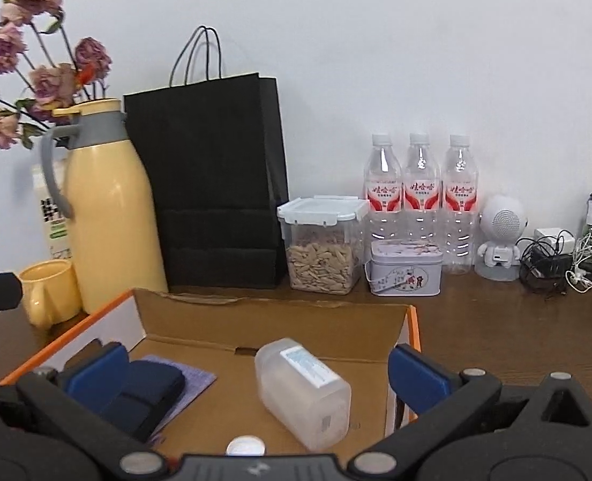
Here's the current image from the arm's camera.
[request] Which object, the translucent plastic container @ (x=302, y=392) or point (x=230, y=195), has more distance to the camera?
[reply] point (x=230, y=195)
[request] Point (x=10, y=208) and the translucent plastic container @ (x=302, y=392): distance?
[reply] 0.931 m
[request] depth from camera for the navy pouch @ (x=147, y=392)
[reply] 0.317 m
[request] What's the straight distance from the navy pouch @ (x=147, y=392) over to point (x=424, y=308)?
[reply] 0.370 m
